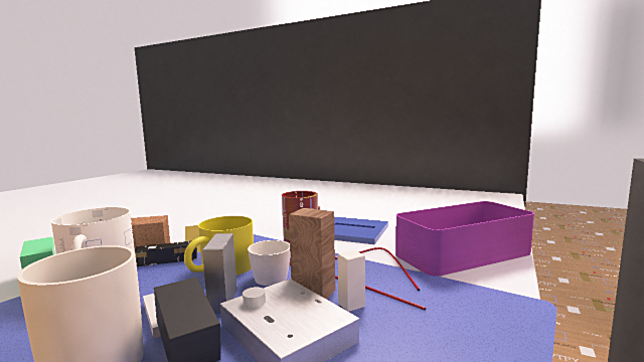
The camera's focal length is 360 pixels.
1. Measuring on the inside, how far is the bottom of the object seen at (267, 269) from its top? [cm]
roughly 4.2 centimetres
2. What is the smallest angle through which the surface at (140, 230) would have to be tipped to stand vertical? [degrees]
roughly 0 deg
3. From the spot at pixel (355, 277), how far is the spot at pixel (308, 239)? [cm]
roughly 7.2 centimetres
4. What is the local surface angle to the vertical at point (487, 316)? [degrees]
roughly 90 deg
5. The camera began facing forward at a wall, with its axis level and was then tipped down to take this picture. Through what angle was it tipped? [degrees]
roughly 10 deg
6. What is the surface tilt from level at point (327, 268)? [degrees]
roughly 90 deg
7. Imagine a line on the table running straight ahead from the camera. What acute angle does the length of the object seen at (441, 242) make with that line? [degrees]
roughly 67 deg
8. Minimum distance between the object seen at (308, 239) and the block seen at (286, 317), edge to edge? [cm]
roughly 0.5 centimetres
